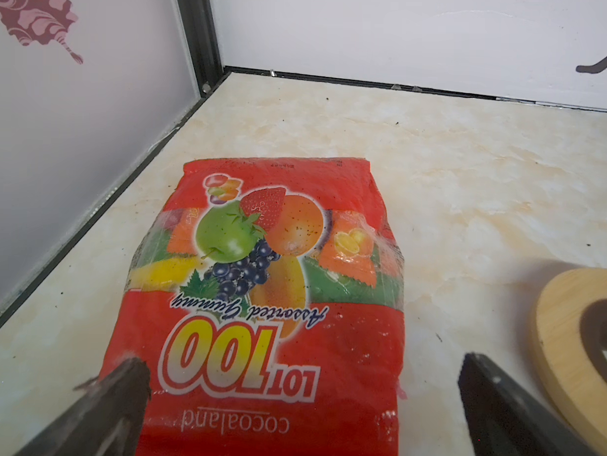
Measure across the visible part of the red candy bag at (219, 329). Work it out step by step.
True span ≈ 13.6 cm
Opposite edges: (114, 329), (403, 329)
Apparent span = 403 - 114 = 289 px
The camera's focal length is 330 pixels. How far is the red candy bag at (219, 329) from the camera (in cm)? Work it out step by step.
Distance = focal length * true span / apparent span = 330 * 13.6 / 289 = 15.5 cm
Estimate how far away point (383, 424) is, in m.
0.131
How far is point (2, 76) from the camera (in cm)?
24.4
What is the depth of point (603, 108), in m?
0.387
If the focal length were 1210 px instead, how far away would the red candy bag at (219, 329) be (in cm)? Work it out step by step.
Distance = focal length * true span / apparent span = 1210 * 13.6 / 289 = 56.9 cm
